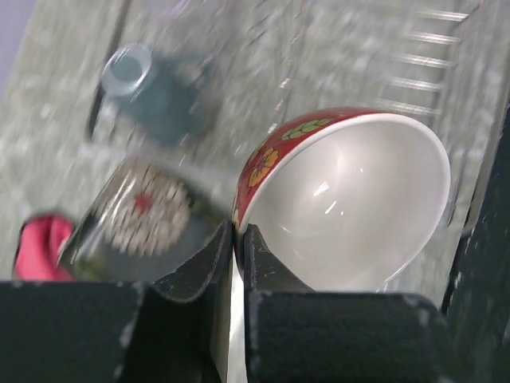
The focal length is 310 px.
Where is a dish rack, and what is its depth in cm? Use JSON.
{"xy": [415, 59], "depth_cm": 39.9}
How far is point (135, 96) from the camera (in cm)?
30.2
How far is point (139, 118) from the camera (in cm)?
33.0
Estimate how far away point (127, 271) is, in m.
0.43
